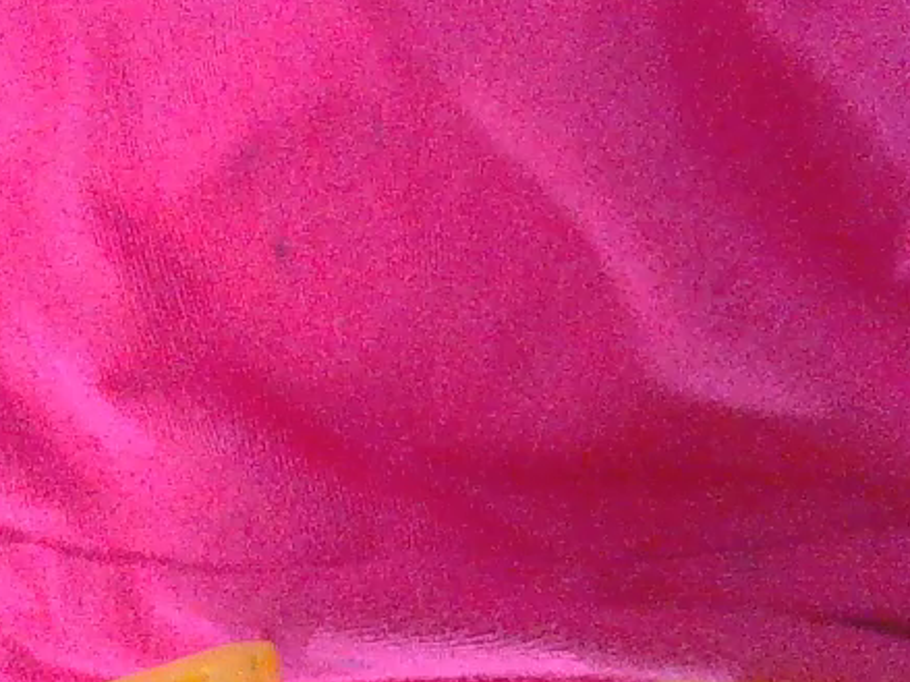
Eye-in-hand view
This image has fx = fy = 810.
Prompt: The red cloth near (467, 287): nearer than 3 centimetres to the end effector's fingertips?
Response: Nope.

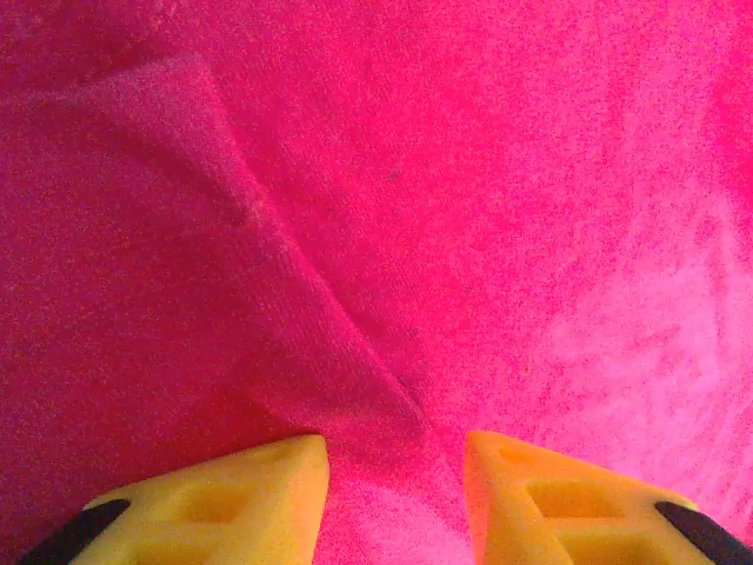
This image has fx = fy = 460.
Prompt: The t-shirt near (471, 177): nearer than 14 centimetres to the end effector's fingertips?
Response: Yep.

